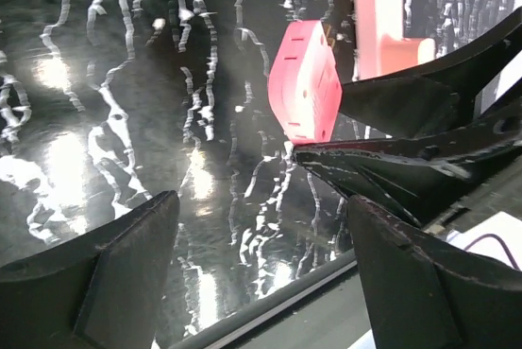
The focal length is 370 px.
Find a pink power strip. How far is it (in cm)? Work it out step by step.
Position in the image: (303, 89)
Edge pixels: (297, 21), (309, 142)
Size in pixels = sqrt((309 - 297)^2 + (142 - 21)^2) = 122 px
True size: about 6.5 cm
Distance from the camera = focal length * true size / size in pixels = 370 * 6.5 / 122 = 19.7 cm
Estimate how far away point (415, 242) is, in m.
0.094
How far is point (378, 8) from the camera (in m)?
0.346
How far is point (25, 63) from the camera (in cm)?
19.5
